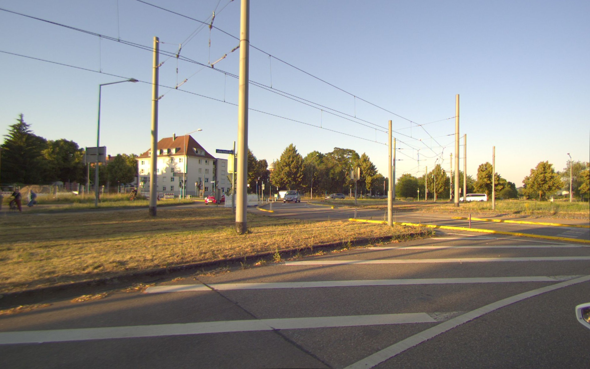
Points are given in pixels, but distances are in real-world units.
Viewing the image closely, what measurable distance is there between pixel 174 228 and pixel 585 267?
10567 millimetres

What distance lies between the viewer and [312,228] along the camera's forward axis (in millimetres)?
8696

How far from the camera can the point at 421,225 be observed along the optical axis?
387 inches

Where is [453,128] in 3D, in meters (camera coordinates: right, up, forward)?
(12.33, 4.40, 23.84)

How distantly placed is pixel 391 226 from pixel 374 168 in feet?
230

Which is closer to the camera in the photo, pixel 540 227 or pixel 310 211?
pixel 540 227

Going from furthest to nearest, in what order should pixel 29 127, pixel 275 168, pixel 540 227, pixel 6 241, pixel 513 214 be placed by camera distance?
1. pixel 29 127
2. pixel 275 168
3. pixel 513 214
4. pixel 540 227
5. pixel 6 241

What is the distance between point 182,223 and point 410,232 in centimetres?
809

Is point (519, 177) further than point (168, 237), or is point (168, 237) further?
point (519, 177)

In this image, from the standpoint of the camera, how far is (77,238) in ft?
26.1

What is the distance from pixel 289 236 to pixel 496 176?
88510 millimetres

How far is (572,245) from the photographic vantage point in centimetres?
780

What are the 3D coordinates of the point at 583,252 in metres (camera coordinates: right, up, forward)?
(6.60, -1.46, 6.97)

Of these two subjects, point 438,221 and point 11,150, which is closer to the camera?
point 438,221

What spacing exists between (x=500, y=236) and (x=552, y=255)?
7.47ft

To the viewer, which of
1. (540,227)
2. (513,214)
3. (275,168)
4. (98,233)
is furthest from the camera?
(275,168)

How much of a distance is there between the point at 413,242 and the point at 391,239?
55 centimetres

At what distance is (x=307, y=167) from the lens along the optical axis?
6997cm

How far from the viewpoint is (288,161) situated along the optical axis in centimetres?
6843

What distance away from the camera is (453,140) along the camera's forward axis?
78.3 ft

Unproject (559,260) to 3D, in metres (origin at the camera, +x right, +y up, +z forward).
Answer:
(5.38, -1.46, 6.20)

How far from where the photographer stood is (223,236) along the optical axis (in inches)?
299

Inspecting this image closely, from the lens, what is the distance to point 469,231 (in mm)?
9796
